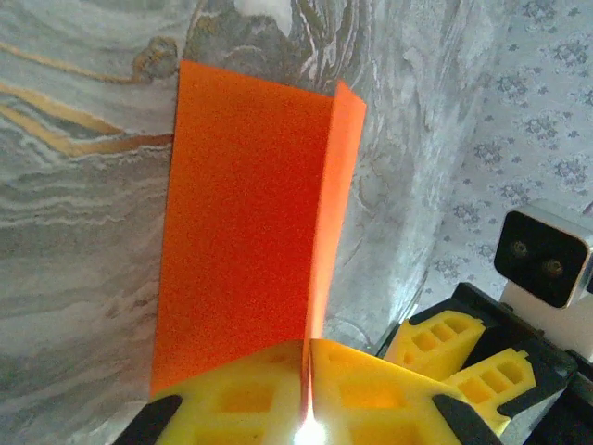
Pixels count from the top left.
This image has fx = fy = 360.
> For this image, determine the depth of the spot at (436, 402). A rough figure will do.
about 6 centimetres
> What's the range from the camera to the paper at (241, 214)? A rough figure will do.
about 8 centimetres
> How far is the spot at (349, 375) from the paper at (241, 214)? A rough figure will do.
about 4 centimetres
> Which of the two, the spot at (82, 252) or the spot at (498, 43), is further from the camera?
the spot at (498, 43)
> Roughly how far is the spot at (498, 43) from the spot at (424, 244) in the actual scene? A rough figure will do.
about 28 centimetres
